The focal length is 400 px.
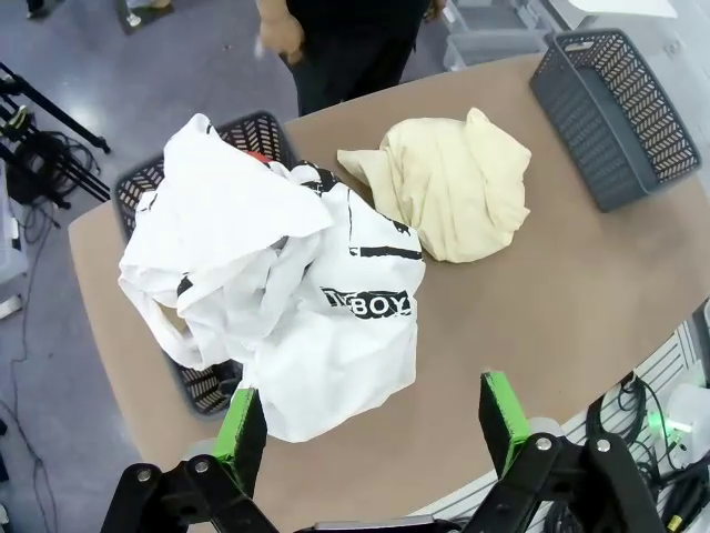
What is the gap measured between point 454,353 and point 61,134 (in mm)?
1894

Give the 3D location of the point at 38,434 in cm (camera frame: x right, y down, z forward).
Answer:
(-130.6, 69.5, 119.0)

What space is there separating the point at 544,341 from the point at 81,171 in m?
1.40

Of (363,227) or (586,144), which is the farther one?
(586,144)

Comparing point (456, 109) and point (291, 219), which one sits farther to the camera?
point (456, 109)

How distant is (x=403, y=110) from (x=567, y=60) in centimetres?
28.1

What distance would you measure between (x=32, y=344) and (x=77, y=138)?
3.031 feet

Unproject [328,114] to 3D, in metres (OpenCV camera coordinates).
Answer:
(-0.036, -0.233, 0.585)

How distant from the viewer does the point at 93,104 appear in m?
1.48

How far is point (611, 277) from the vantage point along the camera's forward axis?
0.57 meters

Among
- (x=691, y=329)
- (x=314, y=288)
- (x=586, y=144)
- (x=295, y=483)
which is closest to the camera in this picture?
(x=314, y=288)

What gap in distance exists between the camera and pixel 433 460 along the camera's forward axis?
1.653ft

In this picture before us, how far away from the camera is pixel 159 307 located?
36.9 centimetres

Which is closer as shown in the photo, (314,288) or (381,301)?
(381,301)

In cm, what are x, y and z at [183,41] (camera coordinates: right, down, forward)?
(-79.8, -106.5, 157.0)

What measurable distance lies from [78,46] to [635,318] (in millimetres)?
2518

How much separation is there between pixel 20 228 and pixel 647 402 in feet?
7.44

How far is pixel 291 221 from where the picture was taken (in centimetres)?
31.5

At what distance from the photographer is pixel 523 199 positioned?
1.768 feet

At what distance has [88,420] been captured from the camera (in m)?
1.23

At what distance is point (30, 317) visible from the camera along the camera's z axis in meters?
1.28

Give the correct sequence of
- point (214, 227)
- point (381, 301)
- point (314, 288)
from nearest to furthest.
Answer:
1. point (214, 227)
2. point (381, 301)
3. point (314, 288)

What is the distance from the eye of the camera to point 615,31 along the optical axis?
541 millimetres
